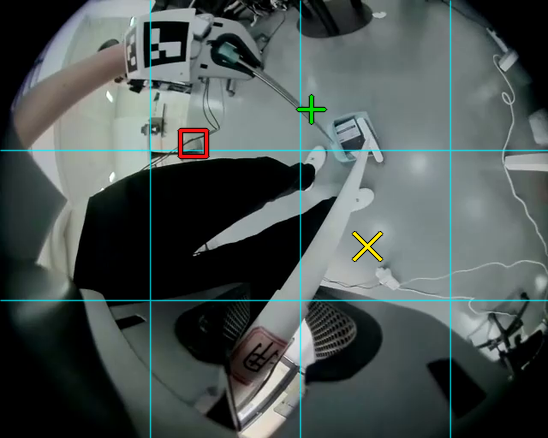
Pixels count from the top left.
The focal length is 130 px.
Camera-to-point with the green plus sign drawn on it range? The camera is separated from the point with the green plus sign drawn on it by 26.4 inches.
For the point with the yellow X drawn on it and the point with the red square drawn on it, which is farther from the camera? Of the point with the yellow X drawn on it and the point with the red square drawn on it, the one sitting further away is the point with the red square drawn on it.
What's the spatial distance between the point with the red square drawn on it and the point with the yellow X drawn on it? The estimated distance from the point with the yellow X drawn on it to the point with the red square drawn on it is 101.1 inches.
